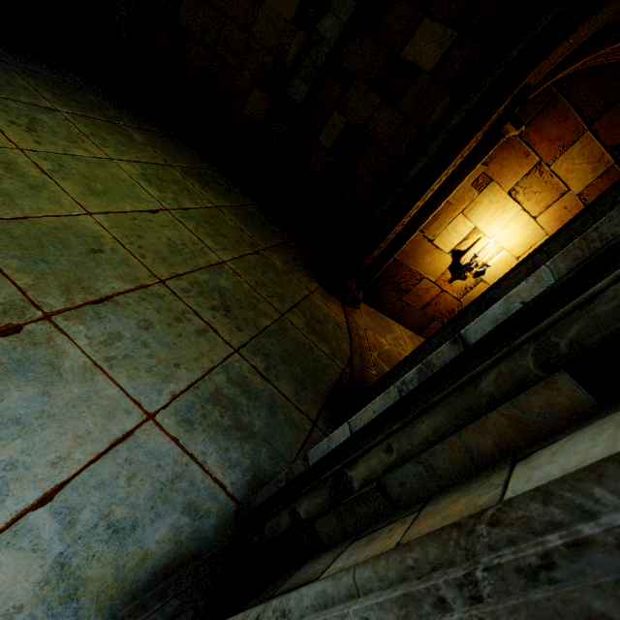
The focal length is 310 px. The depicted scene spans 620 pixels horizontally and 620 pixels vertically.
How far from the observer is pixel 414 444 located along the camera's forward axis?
122 cm

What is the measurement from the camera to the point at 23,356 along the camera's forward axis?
2.11m

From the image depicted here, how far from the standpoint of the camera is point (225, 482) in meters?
2.31

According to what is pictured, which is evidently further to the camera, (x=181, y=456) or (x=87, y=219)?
(x=87, y=219)

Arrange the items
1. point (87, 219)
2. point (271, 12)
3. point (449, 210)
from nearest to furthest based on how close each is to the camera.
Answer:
point (87, 219) < point (449, 210) < point (271, 12)

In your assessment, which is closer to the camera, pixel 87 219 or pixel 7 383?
pixel 7 383

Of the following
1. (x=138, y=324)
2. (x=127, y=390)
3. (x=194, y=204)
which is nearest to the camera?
(x=127, y=390)

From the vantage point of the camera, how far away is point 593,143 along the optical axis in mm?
4727

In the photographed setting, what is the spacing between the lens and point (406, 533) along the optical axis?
1002mm

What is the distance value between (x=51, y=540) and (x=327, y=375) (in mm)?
2830

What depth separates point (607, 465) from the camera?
1.49ft

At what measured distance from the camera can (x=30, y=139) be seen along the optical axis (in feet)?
12.2

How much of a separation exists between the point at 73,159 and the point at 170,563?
458 cm

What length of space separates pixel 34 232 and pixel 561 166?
701 cm

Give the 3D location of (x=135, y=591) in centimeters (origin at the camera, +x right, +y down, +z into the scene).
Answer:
(-93, 150, 166)

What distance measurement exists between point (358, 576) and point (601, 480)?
547mm

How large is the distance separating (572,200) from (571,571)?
6.68 meters

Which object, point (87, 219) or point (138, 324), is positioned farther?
point (87, 219)

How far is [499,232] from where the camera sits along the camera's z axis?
5562mm

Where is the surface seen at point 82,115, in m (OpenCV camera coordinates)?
(-3.56, -3.05, 4.86)

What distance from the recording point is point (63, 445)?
1.91m

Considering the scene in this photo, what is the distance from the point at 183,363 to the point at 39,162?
3.01 m

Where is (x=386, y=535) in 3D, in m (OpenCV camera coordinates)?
(0.28, 0.82, 1.12)
